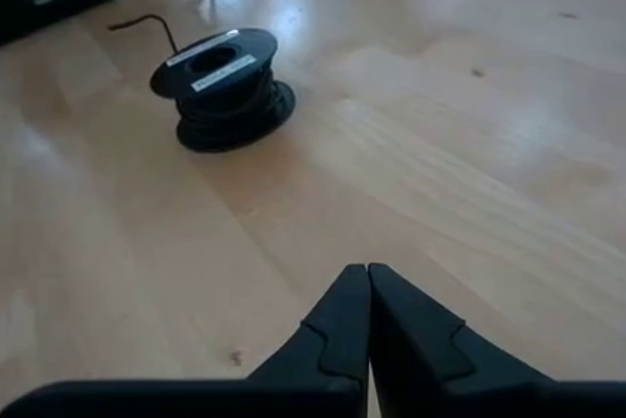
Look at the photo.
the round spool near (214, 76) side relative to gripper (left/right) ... left
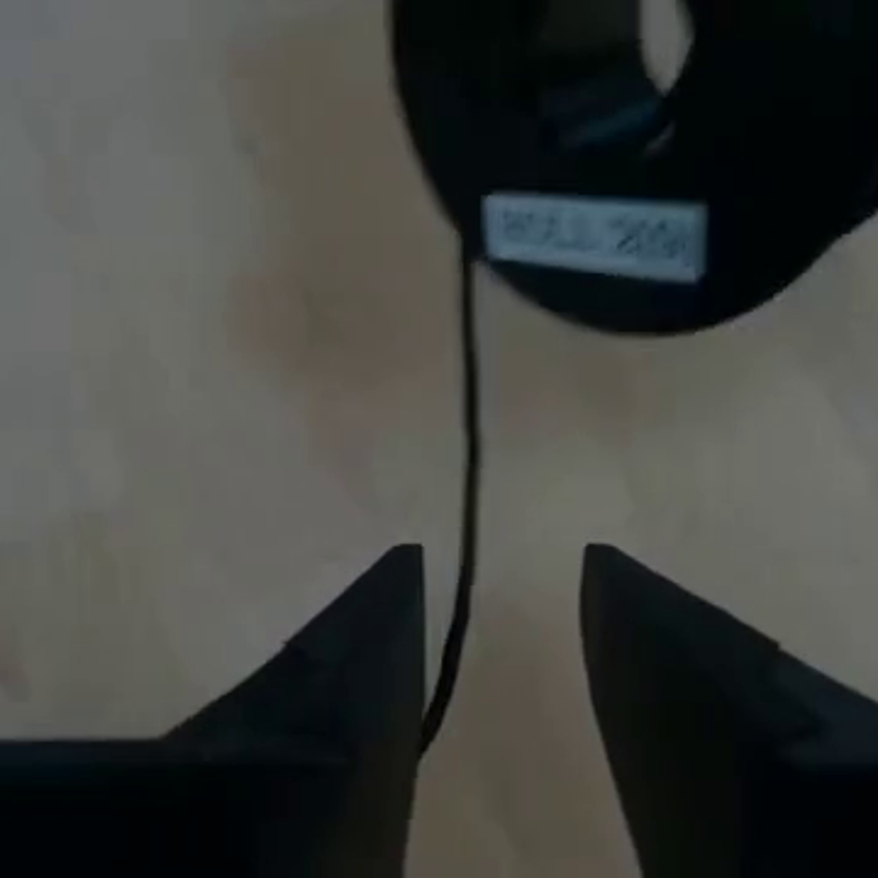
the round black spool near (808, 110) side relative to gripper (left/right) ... right
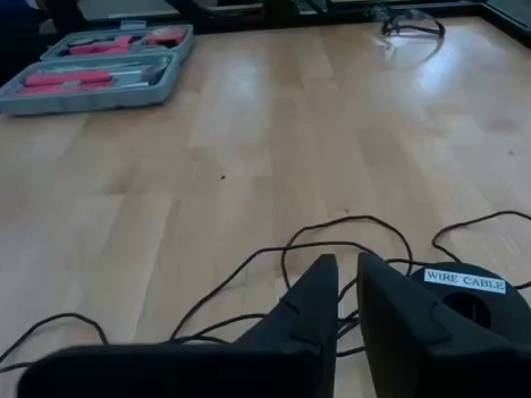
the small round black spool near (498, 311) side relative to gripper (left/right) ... right
